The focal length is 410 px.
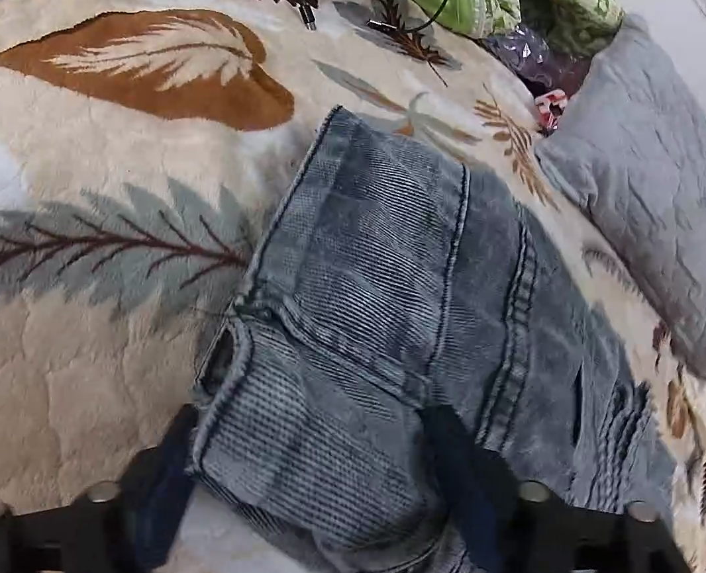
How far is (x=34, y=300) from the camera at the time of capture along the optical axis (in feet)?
0.322

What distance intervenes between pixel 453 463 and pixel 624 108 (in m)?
0.585

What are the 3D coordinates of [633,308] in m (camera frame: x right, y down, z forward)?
(0.396, 0.025, 0.473)

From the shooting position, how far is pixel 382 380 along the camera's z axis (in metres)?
0.111

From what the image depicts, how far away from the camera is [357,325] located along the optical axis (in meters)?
0.115

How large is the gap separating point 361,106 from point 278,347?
8.49 inches

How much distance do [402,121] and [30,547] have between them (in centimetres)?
31.1

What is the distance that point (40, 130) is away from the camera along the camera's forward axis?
0.385 feet

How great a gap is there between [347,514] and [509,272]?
11.6cm

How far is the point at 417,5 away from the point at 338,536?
501 millimetres

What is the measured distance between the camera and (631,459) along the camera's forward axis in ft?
0.816

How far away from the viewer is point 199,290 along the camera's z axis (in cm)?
13.3

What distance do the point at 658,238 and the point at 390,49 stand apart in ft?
1.444

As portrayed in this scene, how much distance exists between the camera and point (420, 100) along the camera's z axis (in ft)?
1.069

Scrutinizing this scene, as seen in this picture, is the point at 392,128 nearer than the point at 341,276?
No

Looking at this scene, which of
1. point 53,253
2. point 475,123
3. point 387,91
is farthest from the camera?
point 475,123

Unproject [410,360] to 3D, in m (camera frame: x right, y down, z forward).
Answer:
(0.017, 0.022, 0.118)

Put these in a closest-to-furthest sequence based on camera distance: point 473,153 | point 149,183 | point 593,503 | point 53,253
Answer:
point 53,253 < point 149,183 < point 593,503 < point 473,153

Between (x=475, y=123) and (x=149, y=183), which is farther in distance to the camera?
(x=475, y=123)

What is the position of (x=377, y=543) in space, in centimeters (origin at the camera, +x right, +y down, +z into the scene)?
(0.8, 6.5, 8.9)

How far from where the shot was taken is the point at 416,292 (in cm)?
13.1

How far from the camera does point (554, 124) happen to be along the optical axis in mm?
523

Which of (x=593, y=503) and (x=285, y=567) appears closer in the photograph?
(x=285, y=567)
